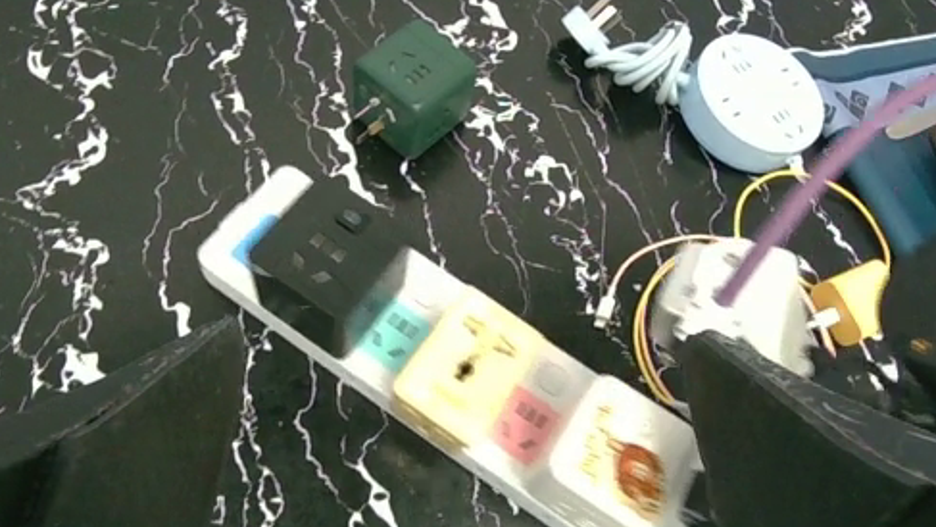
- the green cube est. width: 0.077 m.
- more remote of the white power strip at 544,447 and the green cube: The green cube.
